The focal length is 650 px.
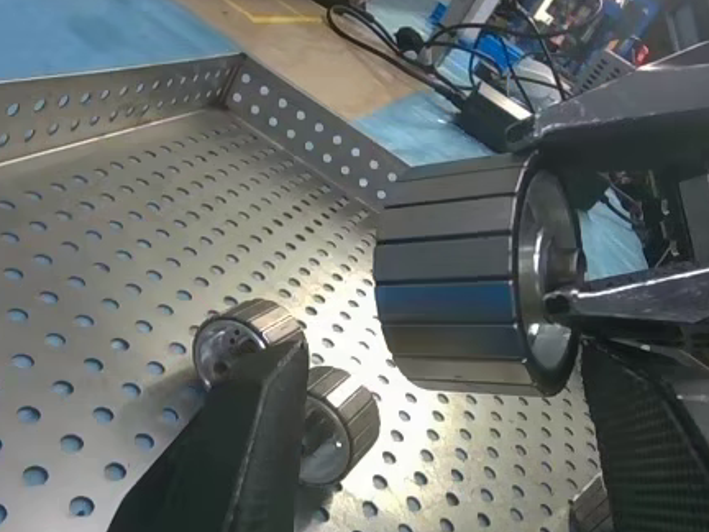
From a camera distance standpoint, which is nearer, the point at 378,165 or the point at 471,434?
the point at 471,434

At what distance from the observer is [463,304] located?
0.098 metres

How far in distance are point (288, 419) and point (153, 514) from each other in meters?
0.033

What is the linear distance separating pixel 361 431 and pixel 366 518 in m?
0.032

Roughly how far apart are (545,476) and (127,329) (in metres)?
0.186

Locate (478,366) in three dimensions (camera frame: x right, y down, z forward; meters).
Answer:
(0.020, 0.016, 0.102)

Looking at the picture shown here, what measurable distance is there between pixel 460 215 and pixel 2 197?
0.683ft

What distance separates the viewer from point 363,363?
0.937ft

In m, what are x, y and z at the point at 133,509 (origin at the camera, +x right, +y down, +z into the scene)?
(-0.024, 0.026, 0.068)

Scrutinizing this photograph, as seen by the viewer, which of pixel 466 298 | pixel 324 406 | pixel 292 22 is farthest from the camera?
pixel 292 22

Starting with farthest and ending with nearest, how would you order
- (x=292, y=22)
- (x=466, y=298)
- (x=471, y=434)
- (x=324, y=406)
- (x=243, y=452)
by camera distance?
1. (x=292, y=22)
2. (x=471, y=434)
3. (x=324, y=406)
4. (x=466, y=298)
5. (x=243, y=452)

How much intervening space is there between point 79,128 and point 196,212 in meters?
0.065

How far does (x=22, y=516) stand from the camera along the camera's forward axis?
154mm

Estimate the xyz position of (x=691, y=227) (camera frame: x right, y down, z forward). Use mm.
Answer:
(65, -7, 123)

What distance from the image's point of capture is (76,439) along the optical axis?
18.1 centimetres

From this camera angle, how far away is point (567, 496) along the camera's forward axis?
274mm

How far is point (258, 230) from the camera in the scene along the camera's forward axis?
33.0 centimetres

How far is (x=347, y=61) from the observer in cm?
76.0

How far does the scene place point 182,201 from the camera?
315 mm

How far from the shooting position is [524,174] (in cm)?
10.8

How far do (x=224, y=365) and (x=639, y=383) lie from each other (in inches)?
6.33

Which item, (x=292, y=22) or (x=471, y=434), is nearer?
(x=471, y=434)

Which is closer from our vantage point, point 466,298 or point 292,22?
point 466,298
